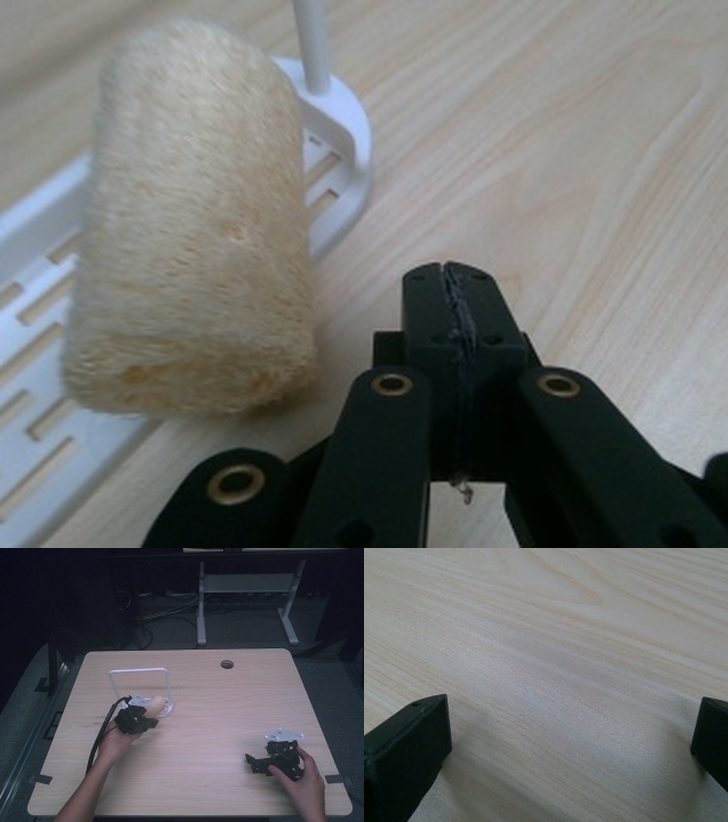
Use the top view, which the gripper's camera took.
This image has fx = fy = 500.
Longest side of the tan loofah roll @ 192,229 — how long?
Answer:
8.8 cm
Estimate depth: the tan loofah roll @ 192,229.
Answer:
9.4 cm
